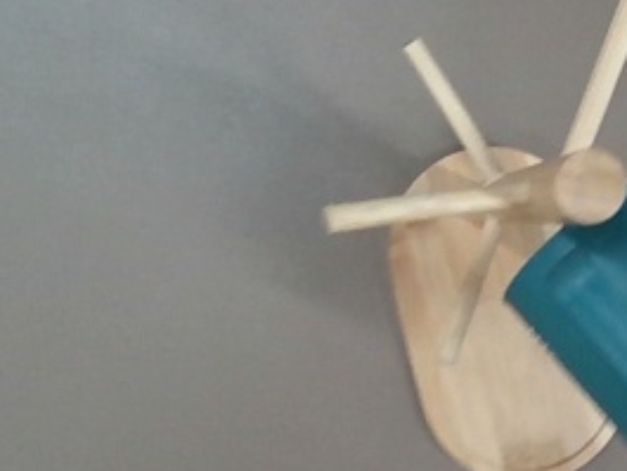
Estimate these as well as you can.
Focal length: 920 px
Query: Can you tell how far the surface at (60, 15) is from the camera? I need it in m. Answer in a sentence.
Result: Along the camera's viewing axis, the surface at (60, 15) is 0.595 m out.
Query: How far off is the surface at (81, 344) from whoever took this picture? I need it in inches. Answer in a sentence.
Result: The surface at (81, 344) sits 23.5 in from the camera.
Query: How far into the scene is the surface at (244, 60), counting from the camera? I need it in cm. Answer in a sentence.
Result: In this image, the depth of the surface at (244, 60) is roughly 59.0 cm.
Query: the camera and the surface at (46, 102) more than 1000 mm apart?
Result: No.
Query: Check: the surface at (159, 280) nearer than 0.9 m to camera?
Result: Yes.
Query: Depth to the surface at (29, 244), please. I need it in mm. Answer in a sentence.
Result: The estimated depth of the surface at (29, 244) from the camera is 597 mm.
